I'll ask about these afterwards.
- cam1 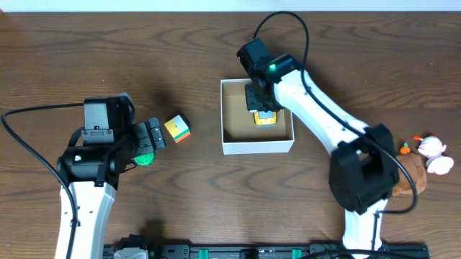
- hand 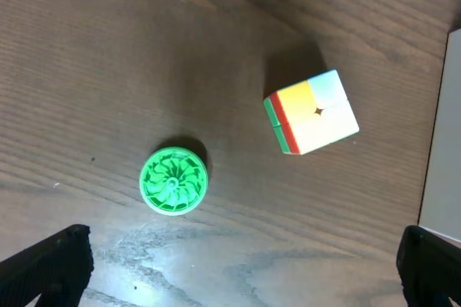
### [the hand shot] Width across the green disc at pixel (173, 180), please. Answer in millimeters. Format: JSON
{"answer_mm": 51}

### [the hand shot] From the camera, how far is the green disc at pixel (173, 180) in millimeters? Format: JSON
{"answer_mm": 241}

